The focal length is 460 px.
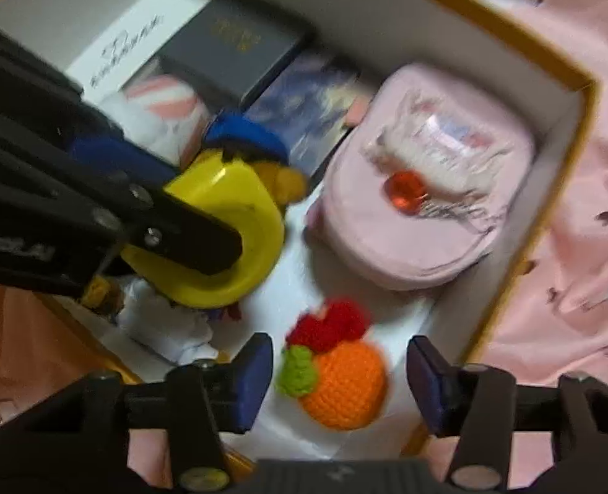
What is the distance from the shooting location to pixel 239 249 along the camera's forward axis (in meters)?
0.161

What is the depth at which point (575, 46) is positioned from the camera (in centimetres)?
28.7

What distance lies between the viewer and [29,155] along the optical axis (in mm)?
91

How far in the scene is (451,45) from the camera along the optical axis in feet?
0.704

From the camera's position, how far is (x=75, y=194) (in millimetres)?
98

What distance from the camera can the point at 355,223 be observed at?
20.8cm

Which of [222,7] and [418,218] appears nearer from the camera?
[418,218]

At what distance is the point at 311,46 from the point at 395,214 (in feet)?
0.453

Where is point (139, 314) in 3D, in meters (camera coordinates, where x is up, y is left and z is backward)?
(-0.032, 0.078, -0.208)

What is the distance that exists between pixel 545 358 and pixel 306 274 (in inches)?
5.27

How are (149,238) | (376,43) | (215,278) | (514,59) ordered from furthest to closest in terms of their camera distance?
(376,43)
(514,59)
(215,278)
(149,238)

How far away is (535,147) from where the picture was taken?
0.734ft

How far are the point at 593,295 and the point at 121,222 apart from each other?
0.804 ft

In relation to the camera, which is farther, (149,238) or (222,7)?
(222,7)

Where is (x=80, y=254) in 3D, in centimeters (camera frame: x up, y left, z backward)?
(-0.2, 5.1, -9.8)

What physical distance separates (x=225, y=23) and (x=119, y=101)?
9.6 cm

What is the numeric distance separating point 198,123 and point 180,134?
15 mm

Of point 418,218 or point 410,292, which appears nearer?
point 418,218

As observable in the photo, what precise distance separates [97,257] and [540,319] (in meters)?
0.212

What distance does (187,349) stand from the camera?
0.689ft

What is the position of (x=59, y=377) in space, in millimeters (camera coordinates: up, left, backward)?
(-73, 139, -228)

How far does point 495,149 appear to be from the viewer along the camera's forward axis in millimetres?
216

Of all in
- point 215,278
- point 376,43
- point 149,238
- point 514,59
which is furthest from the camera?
point 376,43
